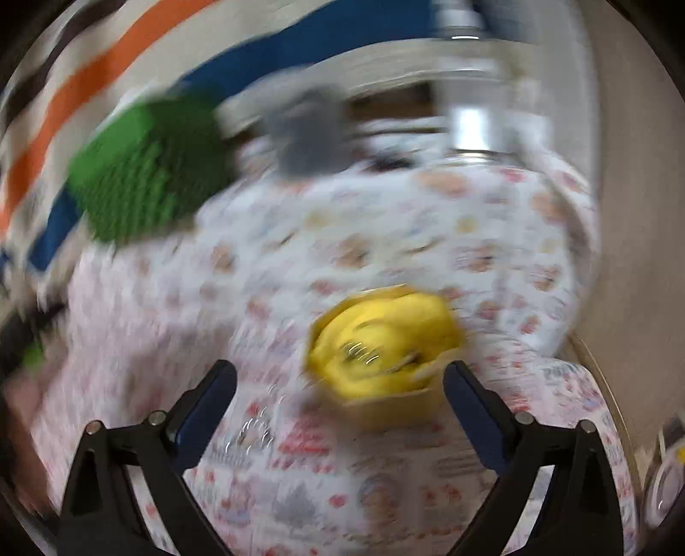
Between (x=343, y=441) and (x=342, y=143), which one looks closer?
(x=343, y=441)

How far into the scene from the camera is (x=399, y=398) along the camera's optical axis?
0.461 ft

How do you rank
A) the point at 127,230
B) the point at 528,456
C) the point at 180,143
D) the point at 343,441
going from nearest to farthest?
the point at 528,456
the point at 343,441
the point at 180,143
the point at 127,230

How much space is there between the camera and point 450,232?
0.210m

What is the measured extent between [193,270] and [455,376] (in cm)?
27.7

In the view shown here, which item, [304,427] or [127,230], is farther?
[127,230]

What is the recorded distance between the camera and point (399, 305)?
8.91 inches

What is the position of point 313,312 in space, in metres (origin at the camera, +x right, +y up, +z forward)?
(-0.030, -0.026, 0.285)

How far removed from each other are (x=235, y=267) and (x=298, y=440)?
0.585 ft

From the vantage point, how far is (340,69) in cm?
20.0

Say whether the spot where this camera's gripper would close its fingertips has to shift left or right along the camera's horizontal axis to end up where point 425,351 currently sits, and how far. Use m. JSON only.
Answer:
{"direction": "right", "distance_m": 0.065}

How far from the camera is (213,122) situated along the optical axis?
0.237 meters

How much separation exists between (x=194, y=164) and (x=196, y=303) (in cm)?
16.9

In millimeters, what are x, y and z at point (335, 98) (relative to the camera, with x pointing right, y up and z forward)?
(-5, 165, 184)

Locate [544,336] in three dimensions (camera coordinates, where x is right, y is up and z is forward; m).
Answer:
(0.267, -0.063, 0.262)

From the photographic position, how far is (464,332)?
0.165 meters

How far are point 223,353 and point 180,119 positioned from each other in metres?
0.249

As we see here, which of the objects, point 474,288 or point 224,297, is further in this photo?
point 224,297

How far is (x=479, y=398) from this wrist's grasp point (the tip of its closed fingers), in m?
0.071

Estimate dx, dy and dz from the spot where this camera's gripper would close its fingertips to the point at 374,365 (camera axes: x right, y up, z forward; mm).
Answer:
(25, -21, 61)

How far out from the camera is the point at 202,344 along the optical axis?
26.9 cm

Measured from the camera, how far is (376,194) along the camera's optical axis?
0.655 feet

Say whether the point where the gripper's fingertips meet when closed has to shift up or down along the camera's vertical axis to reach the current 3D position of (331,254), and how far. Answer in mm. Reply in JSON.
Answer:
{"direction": "up", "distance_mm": 69}

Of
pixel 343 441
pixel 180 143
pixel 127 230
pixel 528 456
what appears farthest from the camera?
pixel 127 230

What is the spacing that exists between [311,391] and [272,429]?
1.83 inches

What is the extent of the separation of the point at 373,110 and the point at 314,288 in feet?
0.777

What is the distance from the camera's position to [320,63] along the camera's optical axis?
205mm
